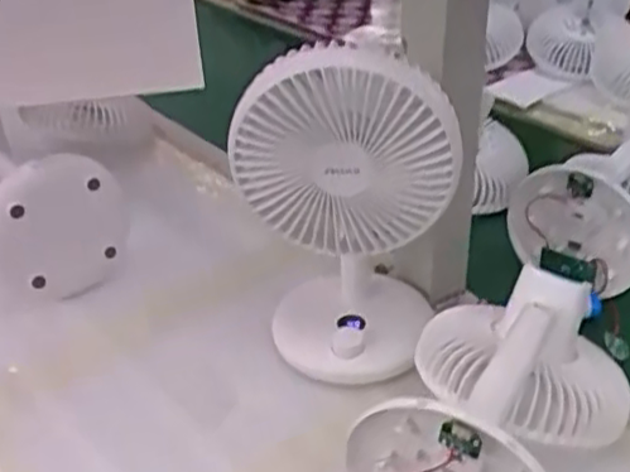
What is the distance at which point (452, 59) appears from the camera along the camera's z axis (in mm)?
490

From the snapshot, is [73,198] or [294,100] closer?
[294,100]

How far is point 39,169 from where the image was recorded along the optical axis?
0.59 m

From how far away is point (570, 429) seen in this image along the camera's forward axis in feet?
1.46

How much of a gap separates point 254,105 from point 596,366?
0.26 meters

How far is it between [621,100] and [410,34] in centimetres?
48.2

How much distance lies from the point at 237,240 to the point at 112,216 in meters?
0.19

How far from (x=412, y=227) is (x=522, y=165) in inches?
10.77

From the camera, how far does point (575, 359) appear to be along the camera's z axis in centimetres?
48.2

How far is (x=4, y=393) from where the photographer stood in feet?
1.93

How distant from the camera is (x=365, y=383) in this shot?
539 mm

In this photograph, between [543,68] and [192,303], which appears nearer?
[192,303]

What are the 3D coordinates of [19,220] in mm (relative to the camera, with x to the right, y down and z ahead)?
(-223, -12, 628)

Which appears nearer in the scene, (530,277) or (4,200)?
(530,277)

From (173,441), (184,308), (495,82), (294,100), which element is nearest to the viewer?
(294,100)

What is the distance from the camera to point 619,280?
0.60 meters

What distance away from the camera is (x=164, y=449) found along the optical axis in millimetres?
548

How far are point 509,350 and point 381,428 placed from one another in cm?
9.2

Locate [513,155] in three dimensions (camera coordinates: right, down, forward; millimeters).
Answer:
(174, -70, 707)

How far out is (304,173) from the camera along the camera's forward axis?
0.48 metres

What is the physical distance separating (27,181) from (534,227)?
1.244 ft

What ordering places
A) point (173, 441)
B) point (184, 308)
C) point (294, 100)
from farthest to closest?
point (184, 308), point (173, 441), point (294, 100)

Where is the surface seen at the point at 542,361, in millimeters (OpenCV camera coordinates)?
(127, 70, 451)
